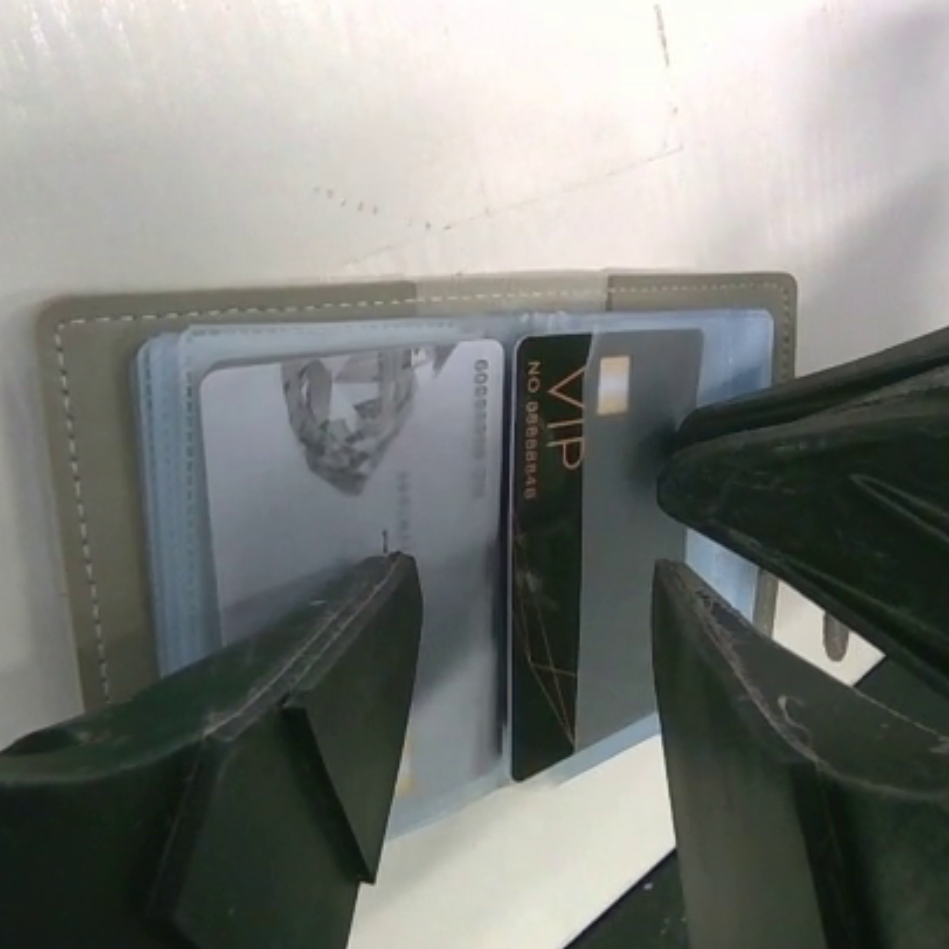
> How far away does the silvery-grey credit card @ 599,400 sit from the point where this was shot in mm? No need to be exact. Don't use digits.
one hundred seventy-nine millimetres
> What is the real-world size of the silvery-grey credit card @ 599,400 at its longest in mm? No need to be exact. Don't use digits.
eighty-eight millimetres
